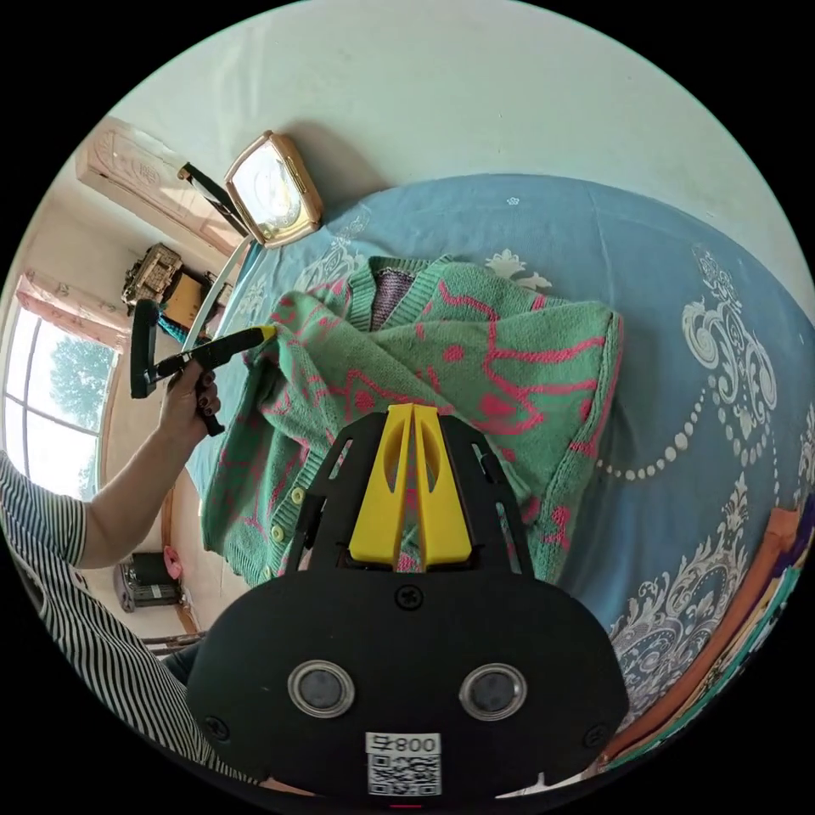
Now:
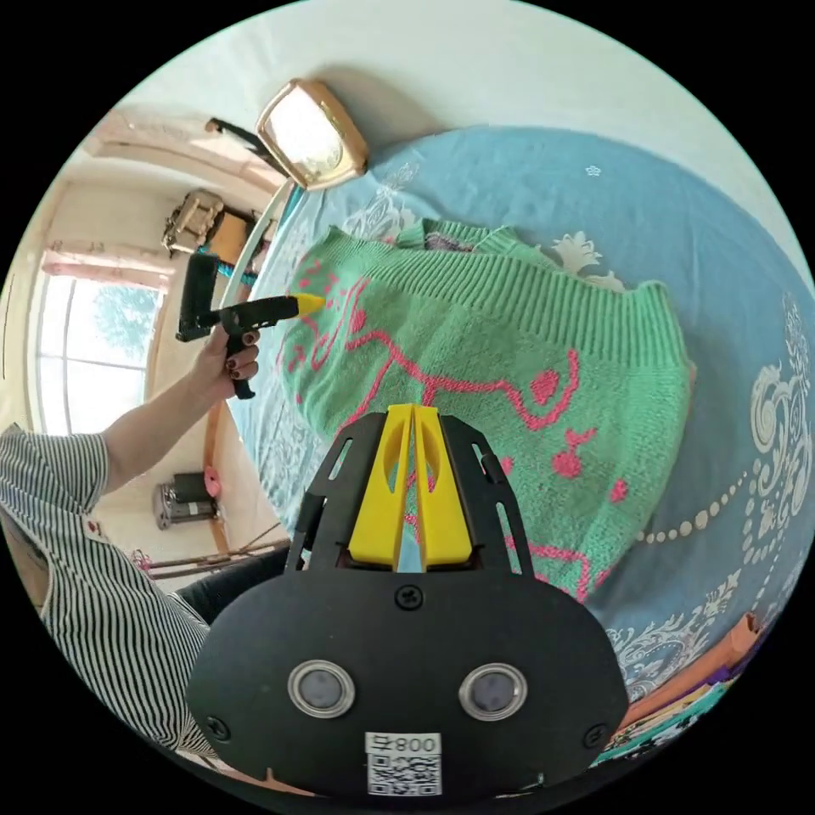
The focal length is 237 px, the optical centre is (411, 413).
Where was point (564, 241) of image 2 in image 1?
[495, 259]
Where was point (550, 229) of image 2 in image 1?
[482, 252]
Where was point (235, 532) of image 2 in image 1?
[203, 615]
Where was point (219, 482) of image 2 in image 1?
[180, 564]
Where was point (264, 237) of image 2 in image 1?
[218, 300]
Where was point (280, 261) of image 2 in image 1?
[239, 314]
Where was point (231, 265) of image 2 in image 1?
[185, 328]
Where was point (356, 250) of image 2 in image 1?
[315, 293]
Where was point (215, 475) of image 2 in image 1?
[175, 556]
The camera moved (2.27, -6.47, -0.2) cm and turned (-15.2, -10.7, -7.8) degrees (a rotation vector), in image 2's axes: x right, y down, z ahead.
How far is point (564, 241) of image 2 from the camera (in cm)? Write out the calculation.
Same point in image 1: (495, 259)
Lens distortion: too large to triangulate
Depth ≈ 18.1 cm
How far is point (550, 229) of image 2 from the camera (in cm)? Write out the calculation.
Same point in image 1: (482, 252)
Lens distortion: too large to triangulate
Depth ≈ 18.8 cm
